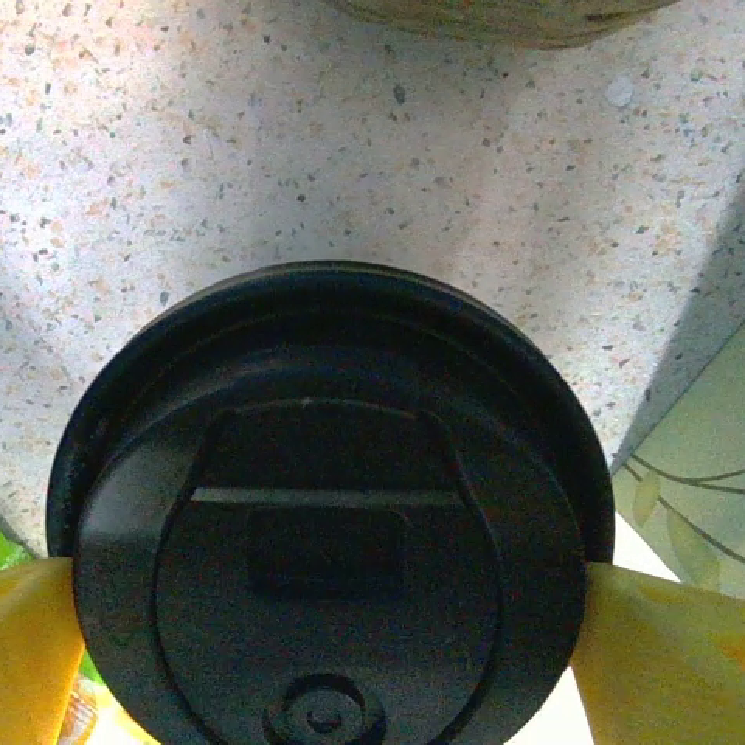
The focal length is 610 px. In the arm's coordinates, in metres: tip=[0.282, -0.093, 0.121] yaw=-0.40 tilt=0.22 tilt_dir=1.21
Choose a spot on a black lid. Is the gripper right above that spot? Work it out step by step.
Black lid: at (329, 492)
Going straight down, the gripper lands at: (321, 593)
Error right in the image ≈ 0.001 m
Error up in the image ≈ 0.020 m
Image right, in the arm's axes = (cos(yaw), sin(yaw)) = (cos(-0.40), sin(-0.40)) = (0.921, -0.389)
Image up, in the arm's axes = (-sin(yaw), cos(yaw)) = (0.389, 0.921)
Move = error right · image right + error up · image up = 0.001 · (0.921, -0.389) + 0.020 · (0.389, 0.921) = (0.009, 0.018) m
New position = tip + move = (0.282, -0.093) + (0.009, 0.018) = (0.291, -0.075) m
Distance to move = √(0.009² + 0.018²) = 0.02012 m
Lined up (within 0.02 m)? 0.02012 ≥ 0.02, so no
